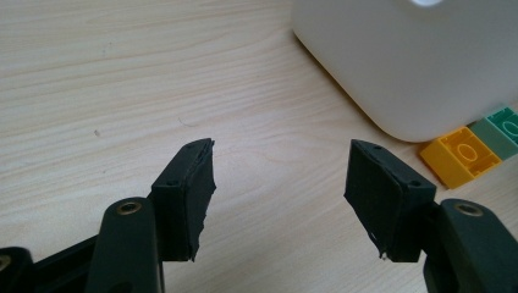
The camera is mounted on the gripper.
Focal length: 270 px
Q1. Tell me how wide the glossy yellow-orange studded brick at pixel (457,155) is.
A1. 3.7 cm

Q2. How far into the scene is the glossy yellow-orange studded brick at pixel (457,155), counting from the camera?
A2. 17.2 cm

